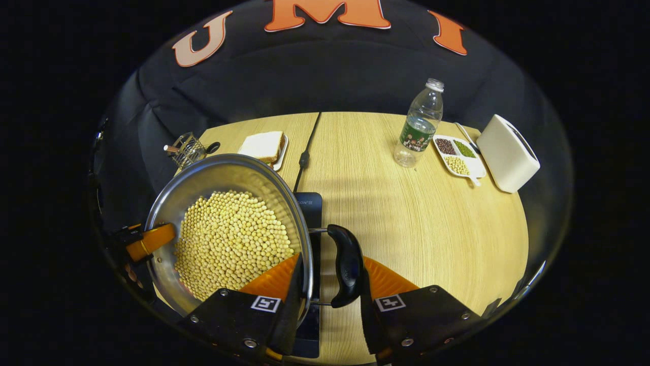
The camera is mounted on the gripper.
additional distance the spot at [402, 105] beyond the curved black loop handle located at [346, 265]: 14.6 inches
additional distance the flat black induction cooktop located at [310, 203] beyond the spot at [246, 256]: 5.3 inches
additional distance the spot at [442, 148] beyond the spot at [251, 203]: 6.2 inches
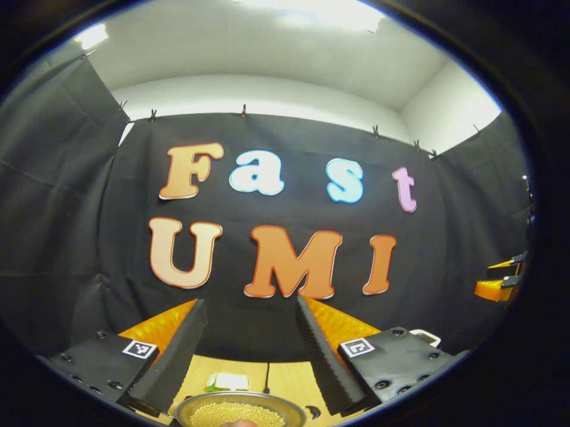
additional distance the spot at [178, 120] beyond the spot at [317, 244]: 5.6 inches
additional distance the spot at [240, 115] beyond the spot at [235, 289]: 11.0 inches
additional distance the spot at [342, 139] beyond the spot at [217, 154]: 6.5 inches
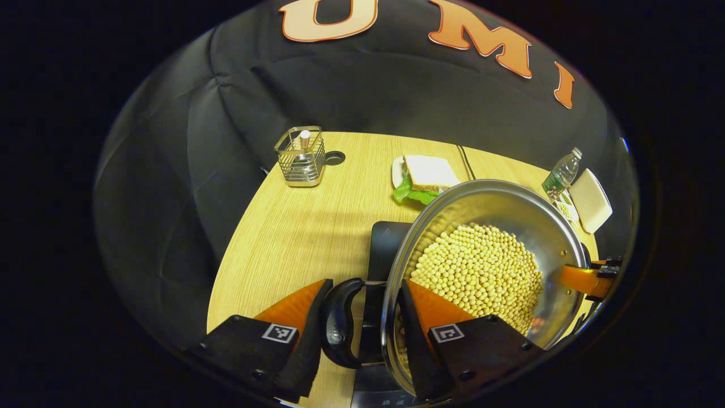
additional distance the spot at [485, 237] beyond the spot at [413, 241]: 1.9 inches
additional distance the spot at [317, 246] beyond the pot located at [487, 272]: 3.4 inches
